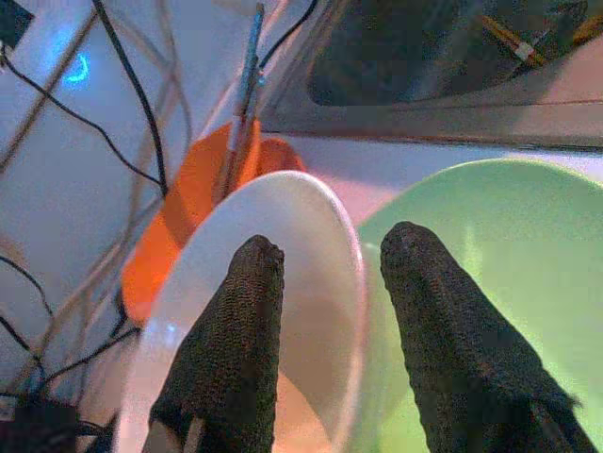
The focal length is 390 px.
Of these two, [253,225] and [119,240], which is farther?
[119,240]

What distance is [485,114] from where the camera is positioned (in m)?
0.215

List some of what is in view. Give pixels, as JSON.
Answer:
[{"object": "white bowl", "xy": [310, 283]}]

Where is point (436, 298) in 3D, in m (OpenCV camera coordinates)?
(0.024, 0.013, 0.070)

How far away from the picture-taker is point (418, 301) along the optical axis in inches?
2.93

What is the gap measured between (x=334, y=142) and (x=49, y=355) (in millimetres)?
453

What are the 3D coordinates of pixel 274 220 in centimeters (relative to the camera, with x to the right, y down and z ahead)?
(-1.4, -0.4, 17.4)

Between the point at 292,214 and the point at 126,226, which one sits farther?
the point at 126,226

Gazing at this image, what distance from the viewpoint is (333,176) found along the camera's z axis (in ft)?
1.005

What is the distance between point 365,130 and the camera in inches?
11.69

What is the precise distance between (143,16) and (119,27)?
32 millimetres

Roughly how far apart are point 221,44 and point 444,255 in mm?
488

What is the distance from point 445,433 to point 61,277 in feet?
1.685

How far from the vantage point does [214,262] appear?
19.1 cm

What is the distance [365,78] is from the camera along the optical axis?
0.464 metres

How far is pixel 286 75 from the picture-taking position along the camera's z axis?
46.8 cm

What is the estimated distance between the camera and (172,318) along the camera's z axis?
197 mm

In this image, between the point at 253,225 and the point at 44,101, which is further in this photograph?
the point at 44,101
